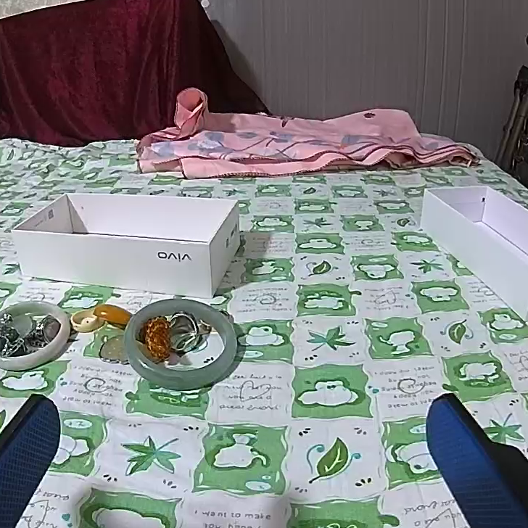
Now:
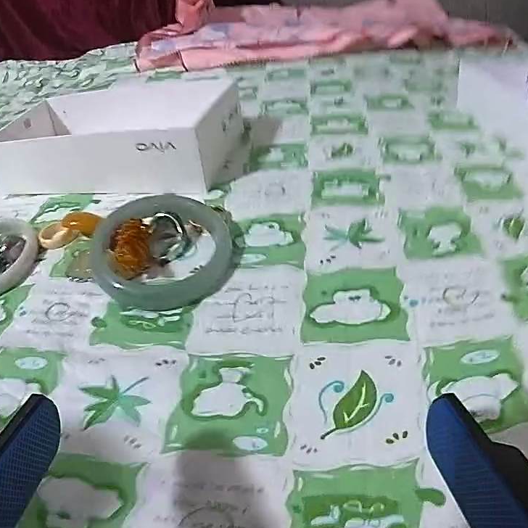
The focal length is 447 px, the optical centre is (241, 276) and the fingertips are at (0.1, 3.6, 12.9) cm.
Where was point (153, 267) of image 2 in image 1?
[172, 355]
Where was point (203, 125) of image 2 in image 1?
[214, 242]
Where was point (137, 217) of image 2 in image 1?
[162, 315]
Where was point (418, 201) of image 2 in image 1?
[382, 312]
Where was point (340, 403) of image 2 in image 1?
[322, 459]
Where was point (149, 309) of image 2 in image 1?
[173, 388]
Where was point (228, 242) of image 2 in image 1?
[233, 341]
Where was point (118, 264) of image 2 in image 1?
[148, 351]
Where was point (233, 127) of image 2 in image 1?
[233, 242]
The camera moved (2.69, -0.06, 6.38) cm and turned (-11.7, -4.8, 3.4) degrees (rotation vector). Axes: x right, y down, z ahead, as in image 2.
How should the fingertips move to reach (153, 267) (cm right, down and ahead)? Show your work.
In image 1: (172, 355)
Lens distortion: small
Corrected for the turn = (172, 355) rotated by (11.7, 4.8, -3.4) degrees = (213, 265)
Parallax in x = 213 - 153 = 60 px
Pixels from centre = 213 - 241 = -28 px
Depth = (focal length · move right - pixels from centre · move ahead) / parallax = (447 · 2.69 - (-28) · 6.38) / 60 = (1202.43 - (-178.64)) / 60 = 1381.07 / 60 = 23.0 cm
Right of the camera = (x - centre x) · depth / focal length = (153 - 241) · 23.0 / 447 = -4.5 cm
Down from the camera = (y - centre y) · depth / focal length = (267 - 276) · 23.0 / 447 = -0.5 cm
Offset = (right, down, depth) - fingertips = (-4.5, -0.5, 23.0) - (0.1, 3.6, 12.9) = (-4.6, -4.1, 10.1) cm
If I closed now, would that point be between the fingertips? no
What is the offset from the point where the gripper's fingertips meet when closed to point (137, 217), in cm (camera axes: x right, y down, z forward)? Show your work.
In image 1: (162, 315)
Lens distortion: small
Corrected for the turn = (162, 315) rotated by (11.7, 4.8, -3.4) degrees = (200, 227)
Parallax in x = 200 - 137 = 63 px
Pixels from centre = 200 - 241 = -41 px
Depth = (focal length · move right - pixels from centre · move ahead) / parallax = (447 · 2.69 - (-41) · 6.38) / 63 = (1202.43 - (-261.58)) / 63 = 1464.01 / 63 = 23.2 cm
Right of the camera ≈ -5.6 cm
Down from the camera ≈ -3.1 cm
Offset = (right, down, depth) - fingertips = (-5.6, -3.1, 23.2) - (0.1, 3.6, 12.9) = (-5.7, -6.7, 10.3) cm
If I closed now, would that point be between the fingertips? no
